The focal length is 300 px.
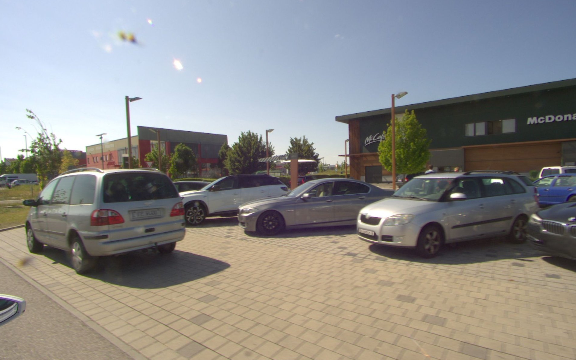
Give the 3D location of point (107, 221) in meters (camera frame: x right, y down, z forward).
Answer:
(-2.87, 0.64, 4.70)

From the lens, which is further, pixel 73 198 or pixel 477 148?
pixel 477 148

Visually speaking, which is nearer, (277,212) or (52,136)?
(277,212)

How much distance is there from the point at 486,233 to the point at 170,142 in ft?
223

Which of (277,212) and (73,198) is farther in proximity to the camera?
(277,212)

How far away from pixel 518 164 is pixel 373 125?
16628mm

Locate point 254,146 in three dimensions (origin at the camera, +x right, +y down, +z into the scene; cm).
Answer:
(-367, -357, 3251)

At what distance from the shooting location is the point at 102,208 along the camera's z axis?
4731 mm

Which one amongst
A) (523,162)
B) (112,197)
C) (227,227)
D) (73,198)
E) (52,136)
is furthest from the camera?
(523,162)

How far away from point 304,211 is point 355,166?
35580 mm

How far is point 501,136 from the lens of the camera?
105 ft

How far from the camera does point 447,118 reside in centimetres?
3504

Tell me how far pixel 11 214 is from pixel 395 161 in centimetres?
1921

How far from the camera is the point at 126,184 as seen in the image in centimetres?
500

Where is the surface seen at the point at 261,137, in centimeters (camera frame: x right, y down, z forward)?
(-296, -460, 3353)

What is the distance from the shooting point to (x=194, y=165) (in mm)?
70894

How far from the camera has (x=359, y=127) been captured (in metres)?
41.7

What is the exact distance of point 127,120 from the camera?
16.7m

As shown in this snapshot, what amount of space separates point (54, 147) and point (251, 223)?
18.5 metres

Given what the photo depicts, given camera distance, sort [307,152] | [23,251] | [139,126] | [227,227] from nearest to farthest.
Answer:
[23,251], [227,227], [307,152], [139,126]

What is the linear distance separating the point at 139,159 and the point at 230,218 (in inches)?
1873

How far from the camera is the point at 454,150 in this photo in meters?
33.7

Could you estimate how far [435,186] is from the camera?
23.4ft
